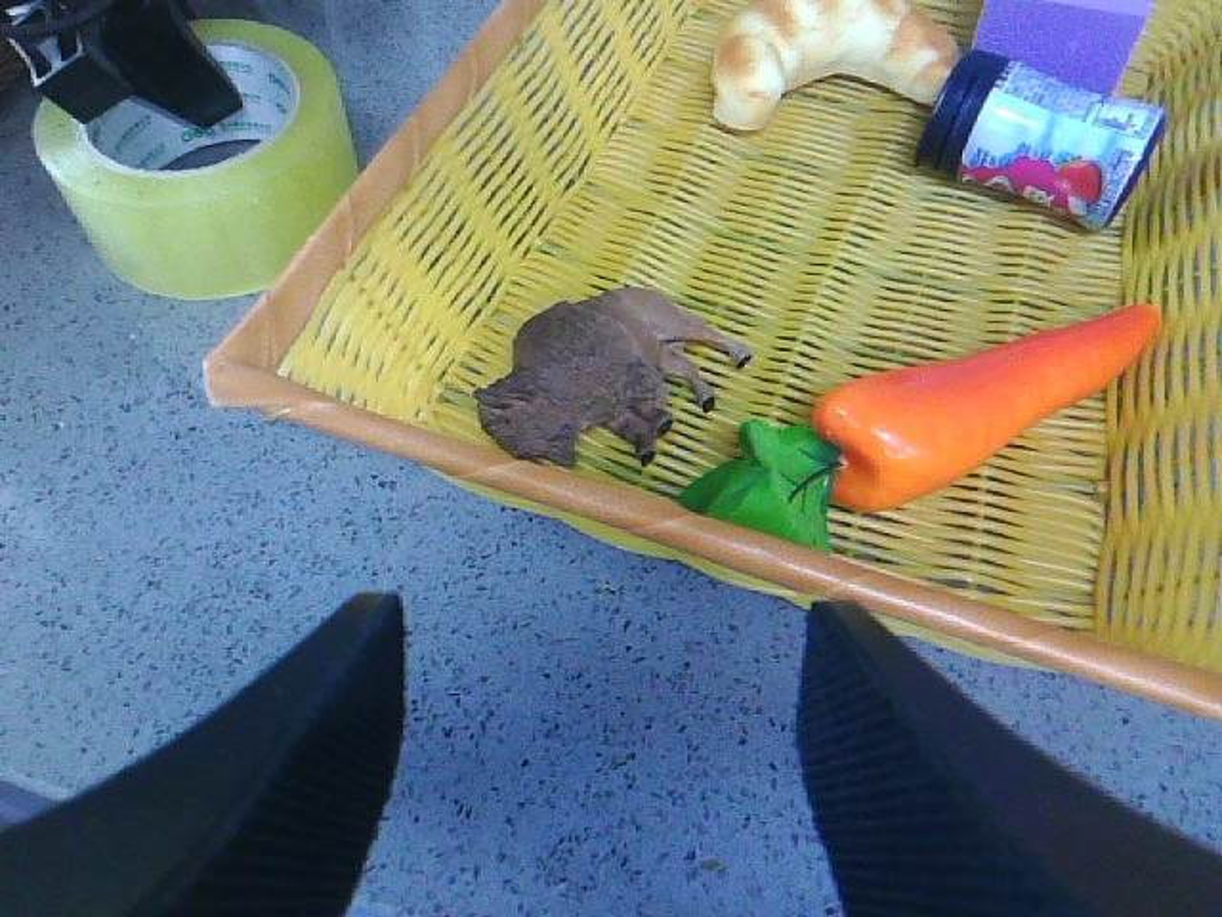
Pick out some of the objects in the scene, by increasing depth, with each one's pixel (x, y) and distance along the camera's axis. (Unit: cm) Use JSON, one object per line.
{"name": "orange toy carrot", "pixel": [904, 434], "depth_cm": 27.6}
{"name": "brown toy animal", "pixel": [606, 360], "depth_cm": 29.7}
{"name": "clear tape roll", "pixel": [174, 209], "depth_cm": 33.6}
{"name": "small jam jar", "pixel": [1012, 128], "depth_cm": 35.8}
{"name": "yellow wicker basket", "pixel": [575, 148], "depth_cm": 38.2}
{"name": "toy croissant", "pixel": [772, 48], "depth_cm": 39.5}

